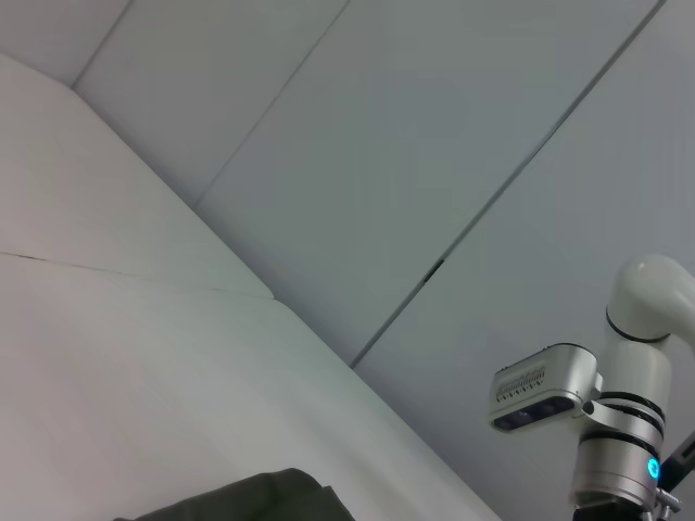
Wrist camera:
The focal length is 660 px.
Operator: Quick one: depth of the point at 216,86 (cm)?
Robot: Roughly 109 centimetres.
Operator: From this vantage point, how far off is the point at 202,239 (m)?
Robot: The point at 202,239 sits about 0.98 metres away.
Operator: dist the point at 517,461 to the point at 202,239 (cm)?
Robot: Around 54 centimetres, point to point.
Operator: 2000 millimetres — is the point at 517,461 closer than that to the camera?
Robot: yes
